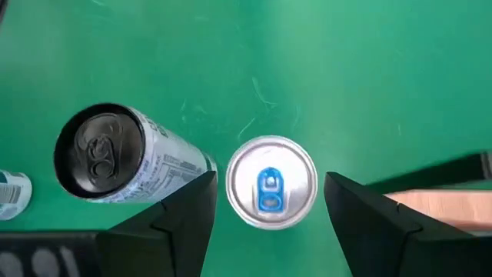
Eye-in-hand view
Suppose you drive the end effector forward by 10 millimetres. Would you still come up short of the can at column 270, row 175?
Yes.

